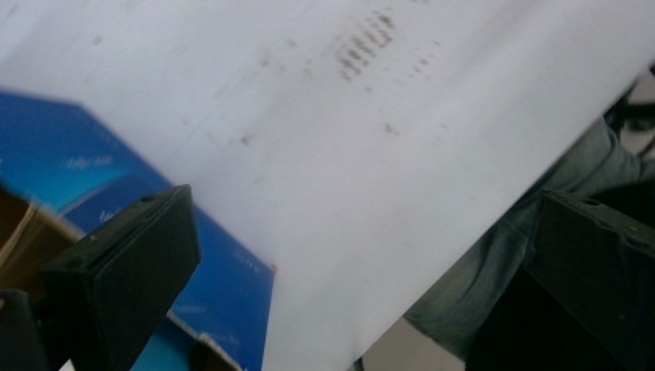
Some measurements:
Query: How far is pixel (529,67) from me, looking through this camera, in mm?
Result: about 350 millimetres
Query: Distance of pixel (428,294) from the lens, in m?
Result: about 0.493 metres
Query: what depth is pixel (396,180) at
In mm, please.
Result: about 353 millimetres
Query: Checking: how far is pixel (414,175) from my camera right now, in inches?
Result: about 14.0 inches
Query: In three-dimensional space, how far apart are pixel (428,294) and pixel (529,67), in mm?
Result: about 325 millimetres
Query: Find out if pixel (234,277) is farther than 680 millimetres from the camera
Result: no
